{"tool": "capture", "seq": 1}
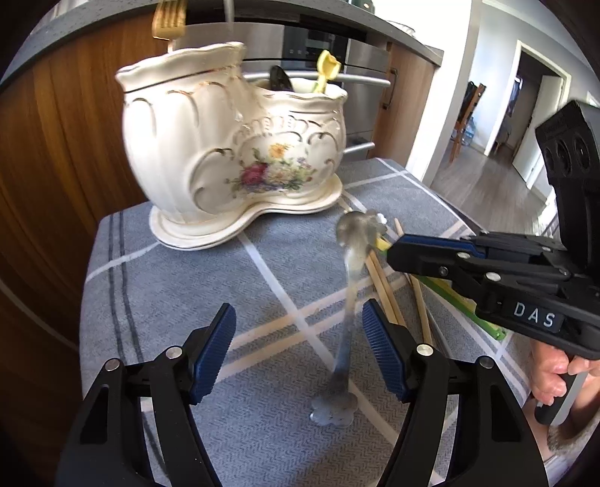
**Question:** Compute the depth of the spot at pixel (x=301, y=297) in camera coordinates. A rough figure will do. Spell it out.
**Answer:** Sixteen centimetres.

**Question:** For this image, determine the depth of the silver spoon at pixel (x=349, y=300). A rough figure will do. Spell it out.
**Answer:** Seventeen centimetres.

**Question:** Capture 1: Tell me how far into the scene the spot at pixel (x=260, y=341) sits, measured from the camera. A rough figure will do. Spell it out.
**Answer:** Fourteen centimetres.

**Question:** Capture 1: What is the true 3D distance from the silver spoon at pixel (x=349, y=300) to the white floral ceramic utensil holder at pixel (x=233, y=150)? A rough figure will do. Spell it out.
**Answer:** Thirteen centimetres.

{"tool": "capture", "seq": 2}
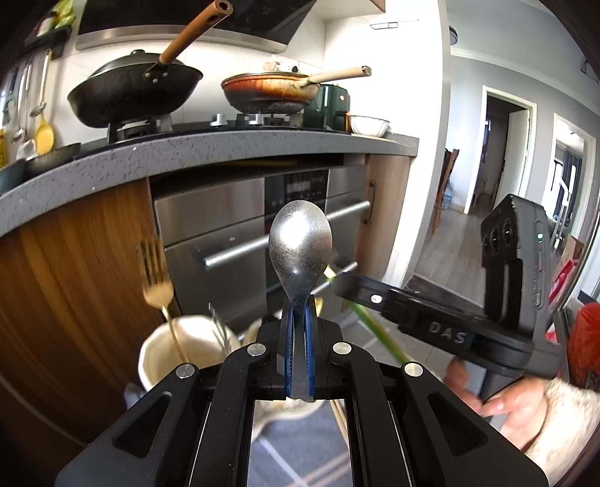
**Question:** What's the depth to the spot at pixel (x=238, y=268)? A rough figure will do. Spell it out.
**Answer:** Forty-four centimetres.

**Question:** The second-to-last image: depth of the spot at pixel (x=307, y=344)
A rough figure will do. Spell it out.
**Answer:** Fourteen centimetres.

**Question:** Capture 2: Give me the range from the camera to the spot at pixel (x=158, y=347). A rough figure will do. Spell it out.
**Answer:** Fifteen centimetres.

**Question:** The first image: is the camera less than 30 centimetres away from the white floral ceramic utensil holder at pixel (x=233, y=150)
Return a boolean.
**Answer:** True

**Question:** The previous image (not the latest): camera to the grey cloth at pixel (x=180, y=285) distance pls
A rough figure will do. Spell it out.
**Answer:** Sixteen centimetres.

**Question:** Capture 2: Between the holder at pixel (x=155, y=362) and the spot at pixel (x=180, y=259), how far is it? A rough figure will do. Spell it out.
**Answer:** Twenty-three centimetres.

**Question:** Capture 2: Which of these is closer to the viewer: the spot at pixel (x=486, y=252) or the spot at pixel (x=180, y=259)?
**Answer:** The spot at pixel (x=486, y=252).

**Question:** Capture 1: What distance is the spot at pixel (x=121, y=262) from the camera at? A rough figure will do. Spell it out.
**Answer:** Sixteen centimetres.

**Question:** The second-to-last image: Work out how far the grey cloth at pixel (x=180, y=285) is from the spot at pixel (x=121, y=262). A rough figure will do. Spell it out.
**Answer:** Seven centimetres.

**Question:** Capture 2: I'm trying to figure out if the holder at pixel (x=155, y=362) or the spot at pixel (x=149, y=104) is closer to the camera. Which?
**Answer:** The holder at pixel (x=155, y=362).

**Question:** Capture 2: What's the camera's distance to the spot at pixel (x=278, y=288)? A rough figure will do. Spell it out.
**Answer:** Fifty-six centimetres.

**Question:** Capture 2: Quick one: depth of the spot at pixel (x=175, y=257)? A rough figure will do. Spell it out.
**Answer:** Thirty-three centimetres.

